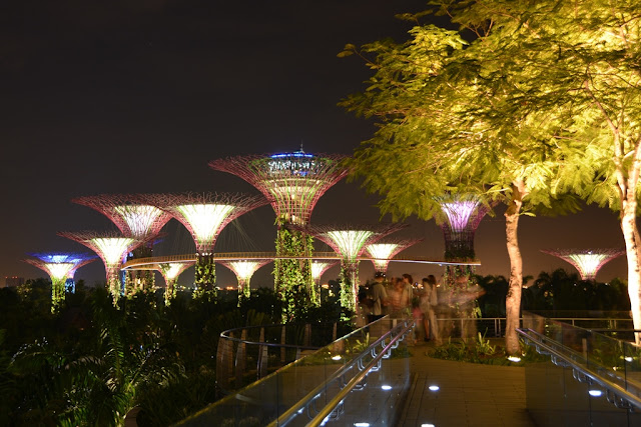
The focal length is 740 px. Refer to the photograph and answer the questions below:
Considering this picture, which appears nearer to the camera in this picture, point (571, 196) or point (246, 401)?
point (246, 401)

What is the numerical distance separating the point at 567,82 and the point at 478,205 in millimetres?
23228

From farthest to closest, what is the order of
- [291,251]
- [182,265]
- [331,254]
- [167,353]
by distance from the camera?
[182,265] > [331,254] > [291,251] > [167,353]

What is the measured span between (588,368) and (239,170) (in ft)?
88.3

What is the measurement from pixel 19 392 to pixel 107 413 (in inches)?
40.4

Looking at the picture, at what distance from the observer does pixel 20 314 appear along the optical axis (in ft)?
57.1

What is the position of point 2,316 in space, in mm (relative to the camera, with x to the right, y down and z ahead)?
(-6484, 2103, 15102)

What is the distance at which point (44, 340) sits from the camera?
424 inches

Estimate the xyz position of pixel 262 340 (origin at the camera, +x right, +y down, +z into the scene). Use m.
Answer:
(-0.91, 2.00, 11.64)

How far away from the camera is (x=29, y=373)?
8.62 m

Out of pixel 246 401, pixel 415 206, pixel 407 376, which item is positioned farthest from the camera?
pixel 415 206

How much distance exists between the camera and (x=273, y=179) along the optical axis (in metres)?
30.9

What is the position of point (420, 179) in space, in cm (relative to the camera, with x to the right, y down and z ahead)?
(154, -53, 1142)

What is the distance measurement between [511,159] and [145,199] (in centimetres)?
2771

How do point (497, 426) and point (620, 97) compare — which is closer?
point (497, 426)

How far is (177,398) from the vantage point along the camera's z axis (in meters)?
10.3

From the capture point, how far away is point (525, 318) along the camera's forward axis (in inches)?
353

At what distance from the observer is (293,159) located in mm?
30656

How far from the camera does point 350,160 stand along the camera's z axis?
1175 centimetres

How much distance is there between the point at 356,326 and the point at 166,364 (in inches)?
145

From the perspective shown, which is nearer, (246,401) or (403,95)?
(246,401)

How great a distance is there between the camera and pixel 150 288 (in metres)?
40.4

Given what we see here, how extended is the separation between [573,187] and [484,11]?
4.00m
